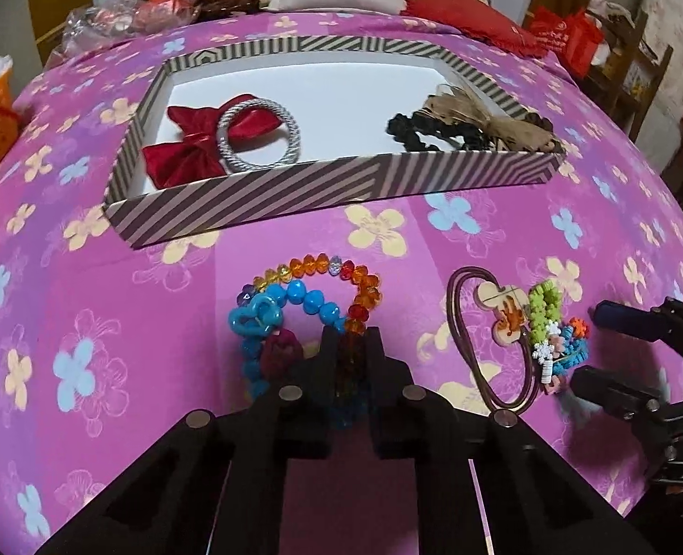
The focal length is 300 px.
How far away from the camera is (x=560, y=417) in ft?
0.38

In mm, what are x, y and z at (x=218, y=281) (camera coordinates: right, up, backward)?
(-61, -2, -140)

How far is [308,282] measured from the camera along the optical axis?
5.68 inches

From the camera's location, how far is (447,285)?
0.15 metres

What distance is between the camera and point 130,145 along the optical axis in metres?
0.14

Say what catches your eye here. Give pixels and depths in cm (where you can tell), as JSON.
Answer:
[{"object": "black scrunchie", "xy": [425, 131], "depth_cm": 21.4}, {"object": "red bow", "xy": [188, 143], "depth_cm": 15.1}, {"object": "silver braided ring", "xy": [256, 133]}, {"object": "pink flowered sheet", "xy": [110, 337], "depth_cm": 11.7}, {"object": "blue bead bracelet", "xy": [304, 298]}, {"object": "multicoloured bead bracelet", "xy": [349, 274]}]

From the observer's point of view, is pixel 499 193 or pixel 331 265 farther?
pixel 499 193

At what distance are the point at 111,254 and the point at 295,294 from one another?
0.389ft

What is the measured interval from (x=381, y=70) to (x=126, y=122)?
27.9cm

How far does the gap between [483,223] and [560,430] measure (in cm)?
13.8

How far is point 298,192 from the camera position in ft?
0.48

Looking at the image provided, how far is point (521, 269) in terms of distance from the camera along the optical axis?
16.2cm

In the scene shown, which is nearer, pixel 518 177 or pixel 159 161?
pixel 159 161

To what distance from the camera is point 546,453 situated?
0.05m

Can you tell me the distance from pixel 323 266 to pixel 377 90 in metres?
0.21

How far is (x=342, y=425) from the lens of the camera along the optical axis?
0.11 m

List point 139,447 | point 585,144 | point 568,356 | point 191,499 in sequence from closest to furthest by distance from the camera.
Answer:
point 191,499 < point 139,447 < point 568,356 < point 585,144

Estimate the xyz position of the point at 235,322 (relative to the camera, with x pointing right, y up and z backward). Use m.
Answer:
(-0.047, -0.020, -0.124)
